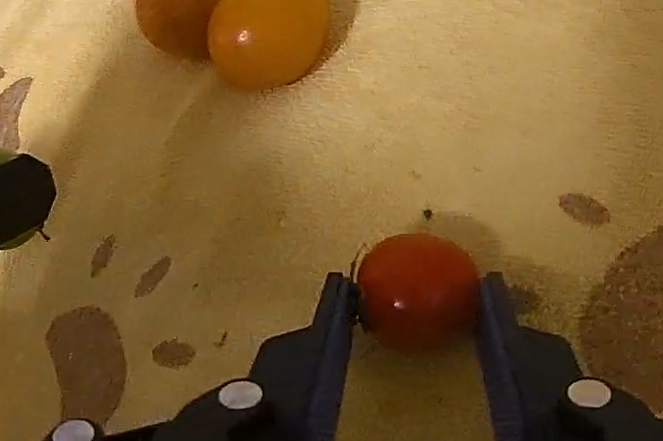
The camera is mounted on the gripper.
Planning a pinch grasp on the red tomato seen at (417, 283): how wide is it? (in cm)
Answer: 2.5 cm
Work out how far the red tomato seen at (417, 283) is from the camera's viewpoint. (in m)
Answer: 0.111 m
